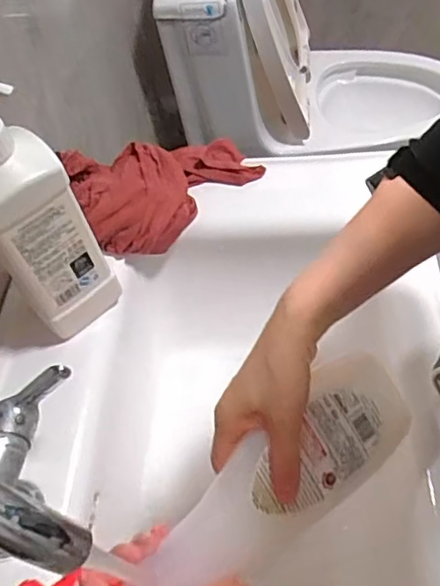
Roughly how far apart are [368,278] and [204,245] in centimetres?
29.1

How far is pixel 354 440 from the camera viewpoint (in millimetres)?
466

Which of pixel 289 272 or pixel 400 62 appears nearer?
pixel 289 272

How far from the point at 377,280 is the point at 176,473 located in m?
0.36

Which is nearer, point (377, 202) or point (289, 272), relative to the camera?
point (377, 202)

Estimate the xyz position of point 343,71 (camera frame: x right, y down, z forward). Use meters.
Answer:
(0.320, -0.577, 1.392)

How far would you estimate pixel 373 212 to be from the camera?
0.42 metres

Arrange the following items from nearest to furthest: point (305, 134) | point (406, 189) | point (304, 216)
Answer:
point (406, 189) < point (304, 216) < point (305, 134)

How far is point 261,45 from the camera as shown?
3.676ft

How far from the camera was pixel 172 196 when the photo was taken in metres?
0.67

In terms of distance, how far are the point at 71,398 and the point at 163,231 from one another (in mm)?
192

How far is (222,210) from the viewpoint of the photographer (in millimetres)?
684

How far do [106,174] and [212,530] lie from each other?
400 millimetres

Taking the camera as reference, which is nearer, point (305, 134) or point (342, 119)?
point (305, 134)

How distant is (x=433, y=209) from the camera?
0.40m

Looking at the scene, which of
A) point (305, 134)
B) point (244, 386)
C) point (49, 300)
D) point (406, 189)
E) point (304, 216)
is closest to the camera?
point (406, 189)

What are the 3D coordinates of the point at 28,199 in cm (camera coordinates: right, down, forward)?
(-15.0, -7.8, 47.6)

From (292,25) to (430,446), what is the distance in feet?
3.51

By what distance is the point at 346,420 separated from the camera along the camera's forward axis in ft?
1.54

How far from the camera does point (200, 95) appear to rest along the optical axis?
3.772 ft

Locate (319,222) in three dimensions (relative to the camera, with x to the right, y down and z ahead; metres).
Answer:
(0.121, -0.087, 0.675)

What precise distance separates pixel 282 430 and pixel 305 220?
303 mm

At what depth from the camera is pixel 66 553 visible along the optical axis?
12.78 inches
